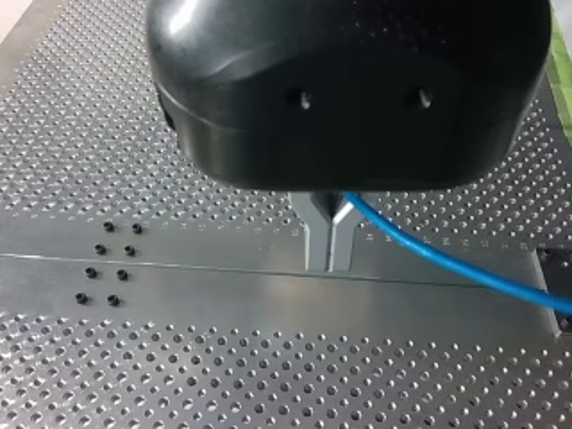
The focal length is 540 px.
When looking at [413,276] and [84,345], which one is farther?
[413,276]

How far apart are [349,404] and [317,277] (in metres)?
0.131

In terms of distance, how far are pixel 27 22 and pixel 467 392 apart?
31.97 inches

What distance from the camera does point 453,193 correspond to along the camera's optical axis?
62.0 cm

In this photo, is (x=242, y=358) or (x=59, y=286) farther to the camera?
(x=59, y=286)

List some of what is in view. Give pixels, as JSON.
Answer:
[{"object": "cable", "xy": [472, 272]}]

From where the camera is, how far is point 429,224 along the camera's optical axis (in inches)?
23.15

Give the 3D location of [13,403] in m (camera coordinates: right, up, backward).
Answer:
(-0.225, -0.156, -0.447)

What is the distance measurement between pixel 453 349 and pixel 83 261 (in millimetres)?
368

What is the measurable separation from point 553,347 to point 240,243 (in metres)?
0.313

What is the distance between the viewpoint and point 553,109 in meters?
0.726

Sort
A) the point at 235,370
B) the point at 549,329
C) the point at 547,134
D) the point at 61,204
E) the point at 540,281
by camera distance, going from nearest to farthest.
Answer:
the point at 235,370 → the point at 549,329 → the point at 540,281 → the point at 61,204 → the point at 547,134

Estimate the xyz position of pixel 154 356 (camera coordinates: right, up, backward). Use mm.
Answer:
(-117, -126, -481)

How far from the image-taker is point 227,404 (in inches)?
17.66

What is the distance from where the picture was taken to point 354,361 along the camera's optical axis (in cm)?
47.7

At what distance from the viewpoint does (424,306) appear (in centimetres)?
51.8

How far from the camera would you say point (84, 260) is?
0.548 metres

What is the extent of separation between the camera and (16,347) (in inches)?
19.05
